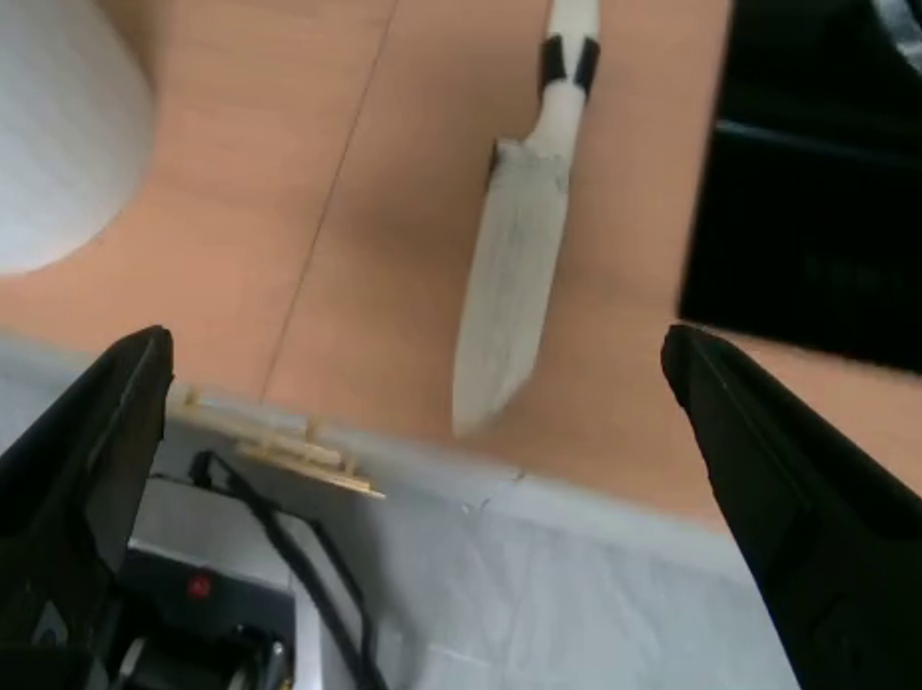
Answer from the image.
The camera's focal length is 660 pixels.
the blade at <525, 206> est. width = 4.3 cm
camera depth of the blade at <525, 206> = 36.0 cm
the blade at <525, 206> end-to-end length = 15.5 cm
